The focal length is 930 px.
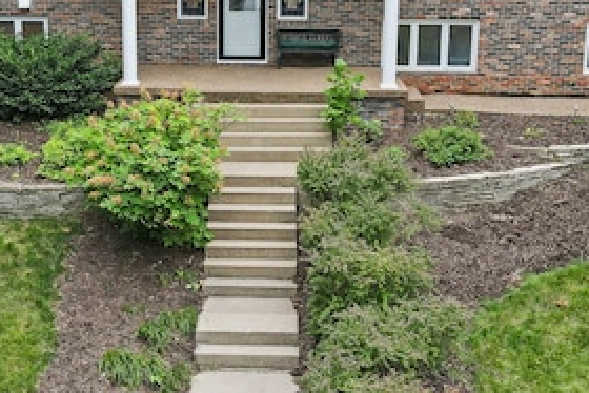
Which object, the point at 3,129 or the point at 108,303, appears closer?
the point at 108,303

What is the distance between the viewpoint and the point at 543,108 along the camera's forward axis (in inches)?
584

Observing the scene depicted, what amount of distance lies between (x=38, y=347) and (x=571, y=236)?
6147mm

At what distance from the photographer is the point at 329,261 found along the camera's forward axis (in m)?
8.49

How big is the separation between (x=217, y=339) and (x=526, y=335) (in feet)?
10.1

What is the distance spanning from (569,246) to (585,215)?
763 mm

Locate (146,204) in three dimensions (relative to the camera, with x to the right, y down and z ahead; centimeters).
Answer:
(-159, 9, 986)

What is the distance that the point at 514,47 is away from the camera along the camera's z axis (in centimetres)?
1597

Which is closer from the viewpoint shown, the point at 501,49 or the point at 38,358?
the point at 38,358

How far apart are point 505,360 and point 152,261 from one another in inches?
154

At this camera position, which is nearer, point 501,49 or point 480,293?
point 480,293

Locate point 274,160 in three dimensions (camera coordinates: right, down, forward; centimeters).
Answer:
(-27, -47, 1210)

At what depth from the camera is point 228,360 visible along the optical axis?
8.98 metres

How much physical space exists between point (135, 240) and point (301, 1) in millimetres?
6777

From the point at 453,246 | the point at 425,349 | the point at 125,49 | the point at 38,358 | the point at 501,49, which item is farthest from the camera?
the point at 501,49

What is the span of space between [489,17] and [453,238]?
6.11 meters

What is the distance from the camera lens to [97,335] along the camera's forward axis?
931 centimetres

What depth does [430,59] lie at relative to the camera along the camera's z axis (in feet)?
53.0

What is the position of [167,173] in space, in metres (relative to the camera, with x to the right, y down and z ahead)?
(-1.36, -0.25, 9.79)

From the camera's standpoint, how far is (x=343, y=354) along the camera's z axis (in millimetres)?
7531

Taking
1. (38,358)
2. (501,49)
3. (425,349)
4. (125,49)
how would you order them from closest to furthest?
(425,349) < (38,358) < (125,49) < (501,49)

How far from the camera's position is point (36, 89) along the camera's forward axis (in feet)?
41.7

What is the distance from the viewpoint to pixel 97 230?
10797mm
